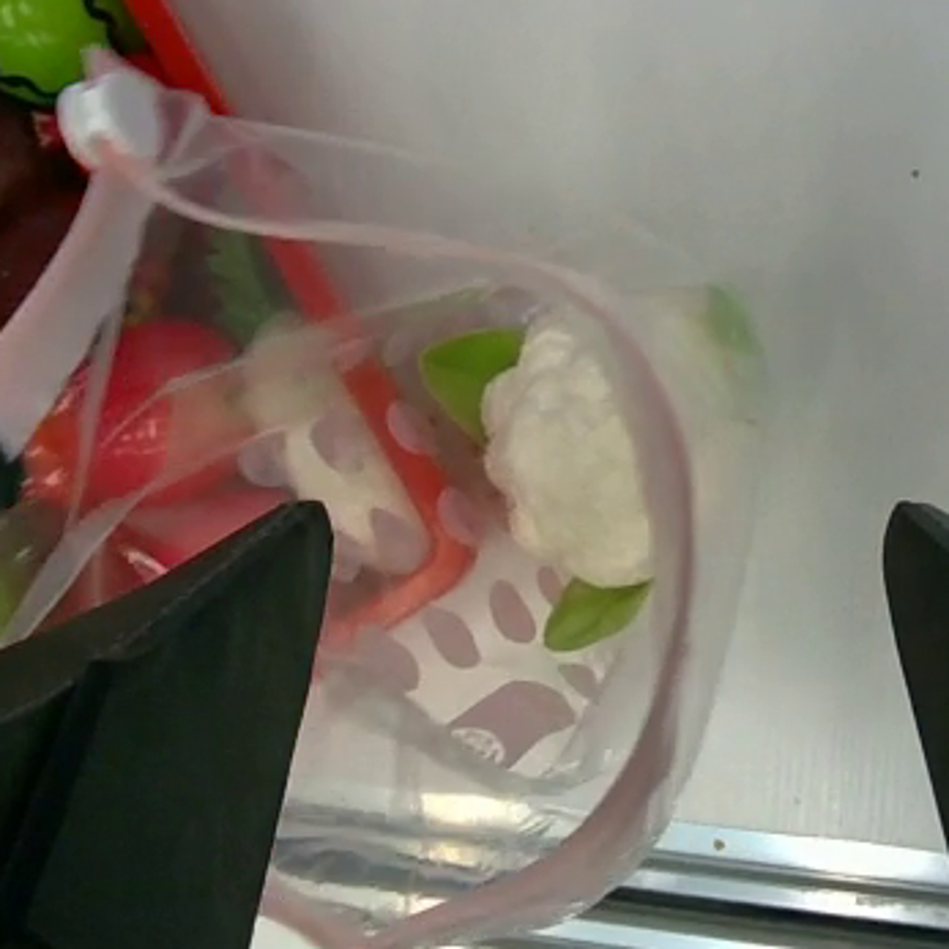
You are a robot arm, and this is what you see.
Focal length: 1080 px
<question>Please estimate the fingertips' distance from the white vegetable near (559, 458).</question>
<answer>10.3 inches.</answer>
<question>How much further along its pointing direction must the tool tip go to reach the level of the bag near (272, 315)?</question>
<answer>9.3 inches.</answer>
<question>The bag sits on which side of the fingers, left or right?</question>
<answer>Left.</answer>
